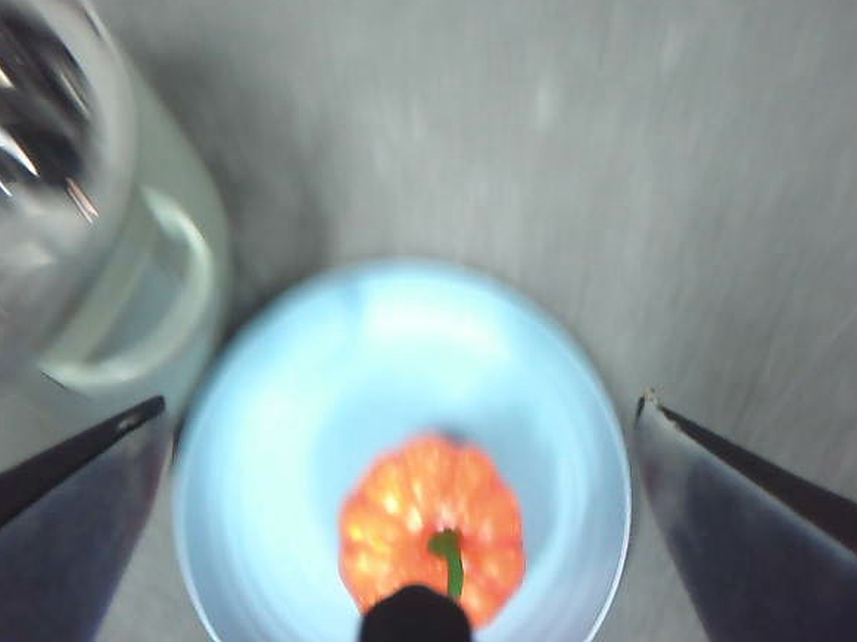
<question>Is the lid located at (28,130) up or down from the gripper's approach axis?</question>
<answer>Up</answer>
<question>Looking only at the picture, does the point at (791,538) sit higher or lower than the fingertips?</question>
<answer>Lower</answer>
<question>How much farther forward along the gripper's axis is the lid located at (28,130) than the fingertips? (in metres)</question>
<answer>0.236 m</answer>
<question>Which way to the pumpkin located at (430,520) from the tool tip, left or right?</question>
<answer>Right</answer>
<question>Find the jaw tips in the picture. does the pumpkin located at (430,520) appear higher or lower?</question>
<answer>Lower</answer>
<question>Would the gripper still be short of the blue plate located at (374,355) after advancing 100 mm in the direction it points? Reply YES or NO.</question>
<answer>YES</answer>
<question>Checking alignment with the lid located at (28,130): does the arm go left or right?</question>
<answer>Left</answer>
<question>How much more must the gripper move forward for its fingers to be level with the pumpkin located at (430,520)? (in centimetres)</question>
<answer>9.2 cm</answer>
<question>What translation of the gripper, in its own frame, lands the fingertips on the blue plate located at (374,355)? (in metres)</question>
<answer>Left 0.015 m; down 0.085 m; forward 0.191 m</answer>
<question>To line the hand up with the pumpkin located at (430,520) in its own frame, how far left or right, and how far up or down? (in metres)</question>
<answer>Right 0.010 m; down 0.105 m</answer>
